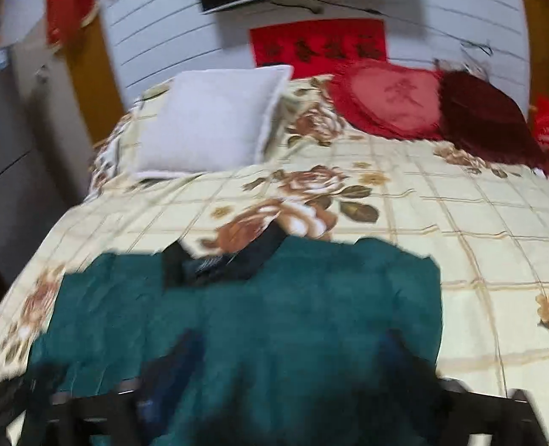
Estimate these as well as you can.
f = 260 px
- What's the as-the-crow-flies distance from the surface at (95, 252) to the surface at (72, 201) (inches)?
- Measured point to point, the surface at (95, 252) and the surface at (72, 201) are 53 in apart.
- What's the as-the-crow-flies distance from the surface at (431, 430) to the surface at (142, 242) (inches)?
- Measured point to point, the surface at (431, 430) and the surface at (142, 242) are 19 in apart.
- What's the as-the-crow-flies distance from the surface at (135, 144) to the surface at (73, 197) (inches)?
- Measured point to point, the surface at (135, 144) and the surface at (73, 197) are 40 in apart.
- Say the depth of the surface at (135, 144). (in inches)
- The estimated depth of the surface at (135, 144) from the camera is 32 in.
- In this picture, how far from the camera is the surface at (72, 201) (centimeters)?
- The surface at (72, 201) is at a depth of 134 cm.
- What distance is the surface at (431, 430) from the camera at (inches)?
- From the viewpoint of this photo, the surface at (431, 430) is 2 in away.
